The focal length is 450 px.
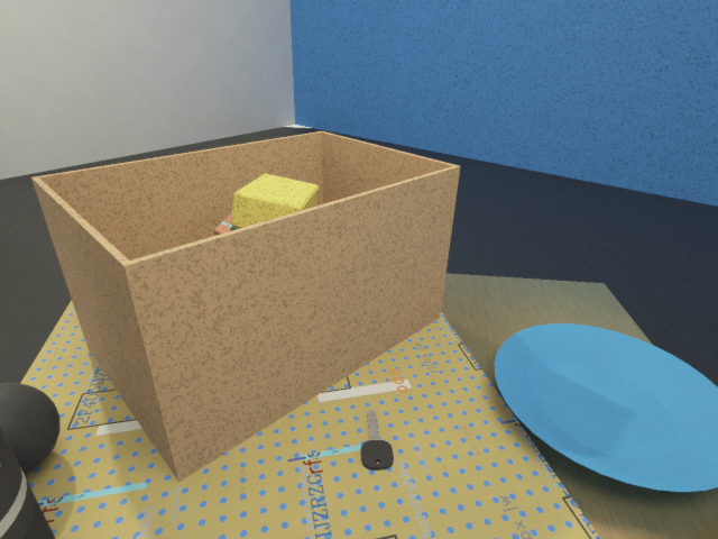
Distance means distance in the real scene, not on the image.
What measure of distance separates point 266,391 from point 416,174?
0.254 m

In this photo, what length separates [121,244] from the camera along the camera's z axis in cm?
41.8

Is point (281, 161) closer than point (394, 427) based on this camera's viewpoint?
No

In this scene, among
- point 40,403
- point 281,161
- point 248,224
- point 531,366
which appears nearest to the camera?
point 40,403

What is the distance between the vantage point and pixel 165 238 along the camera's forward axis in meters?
0.446

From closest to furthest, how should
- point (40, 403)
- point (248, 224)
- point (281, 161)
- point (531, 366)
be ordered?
point (40, 403) < point (248, 224) < point (531, 366) < point (281, 161)

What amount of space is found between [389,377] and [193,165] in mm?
279

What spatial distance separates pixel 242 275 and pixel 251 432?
0.448 feet

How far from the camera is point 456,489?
31.1 centimetres

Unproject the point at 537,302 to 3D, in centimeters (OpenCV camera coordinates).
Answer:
(21.4, 4.0, 53.5)

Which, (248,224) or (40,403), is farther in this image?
(248,224)

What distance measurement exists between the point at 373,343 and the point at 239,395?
0.141 m

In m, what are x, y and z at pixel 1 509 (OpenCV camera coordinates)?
(-0.176, 0.118, 0.221)

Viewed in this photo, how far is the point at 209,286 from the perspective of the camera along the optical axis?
270 millimetres

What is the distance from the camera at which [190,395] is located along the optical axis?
0.290m

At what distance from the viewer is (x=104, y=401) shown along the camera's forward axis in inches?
14.76

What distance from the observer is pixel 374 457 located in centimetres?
32.8

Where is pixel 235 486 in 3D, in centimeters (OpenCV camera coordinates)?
(-8.6, 15.0, 30.9)

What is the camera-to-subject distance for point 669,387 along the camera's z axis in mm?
396

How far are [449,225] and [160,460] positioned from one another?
0.318 meters

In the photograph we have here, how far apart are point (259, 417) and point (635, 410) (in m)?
0.314

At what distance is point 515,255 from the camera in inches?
85.50
